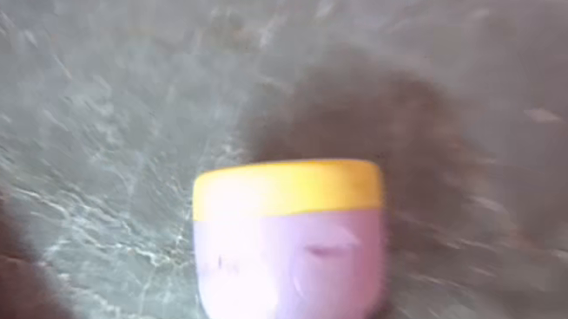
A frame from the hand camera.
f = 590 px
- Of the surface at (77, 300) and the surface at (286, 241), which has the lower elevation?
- It's the surface at (77, 300).
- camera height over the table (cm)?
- It's 16.9 cm up.
